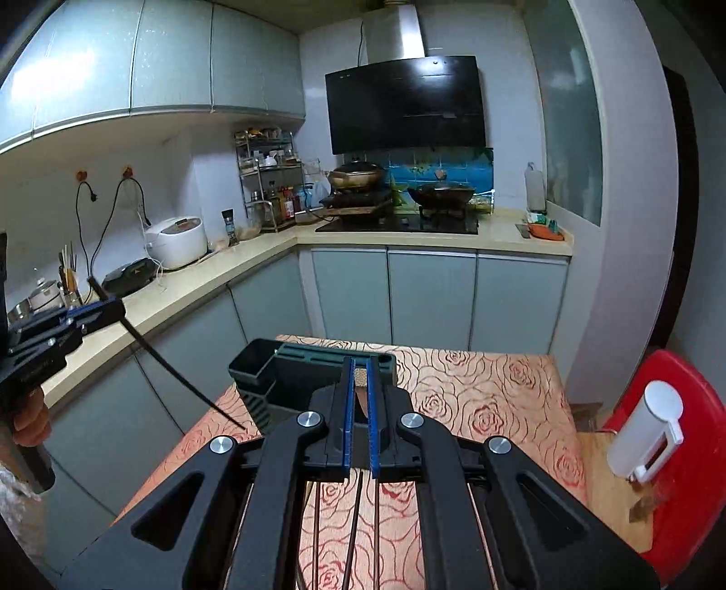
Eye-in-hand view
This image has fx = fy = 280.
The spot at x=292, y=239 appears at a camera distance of 1.242 m.
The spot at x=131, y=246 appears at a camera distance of 1.022 m.
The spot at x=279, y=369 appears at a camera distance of 0.353 m.
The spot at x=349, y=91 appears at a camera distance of 1.236 m.
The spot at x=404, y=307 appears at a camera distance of 1.218 m.
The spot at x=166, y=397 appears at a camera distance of 0.676 m.
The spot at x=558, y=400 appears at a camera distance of 0.385 m.
